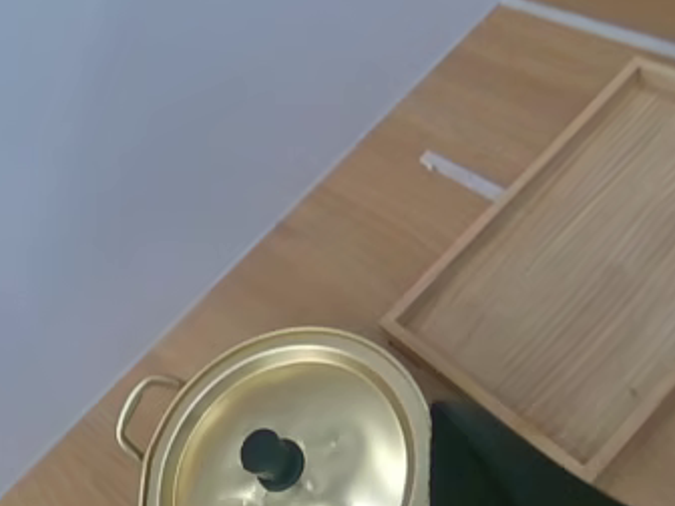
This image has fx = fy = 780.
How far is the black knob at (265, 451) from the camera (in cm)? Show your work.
Actual size: about 3.4 cm
Opposite edges: (249, 435), (295, 482)
Size in pixels = sqrt((295 - 249)^2 + (482 - 435)^2) = 66 px
Depth = focal length * actual size / size in pixels = 780 * 3.4 / 66 = 40.2 cm
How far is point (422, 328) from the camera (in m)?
0.499
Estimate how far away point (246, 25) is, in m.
0.511
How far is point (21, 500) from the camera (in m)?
0.561
